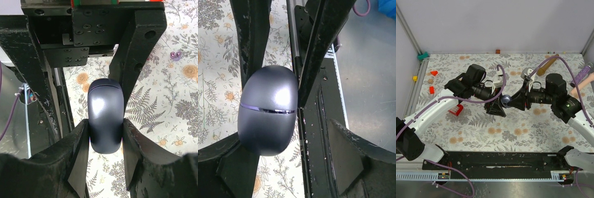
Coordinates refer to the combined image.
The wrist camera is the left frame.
The camera is separated from the charging case seen at (105,111) by 12.3 cm.
Side to side, the width of the charging case seen at (105,111) is about 2.5 cm.
The maximum extent of the charging case seen at (105,111) is roughly 5.8 cm.
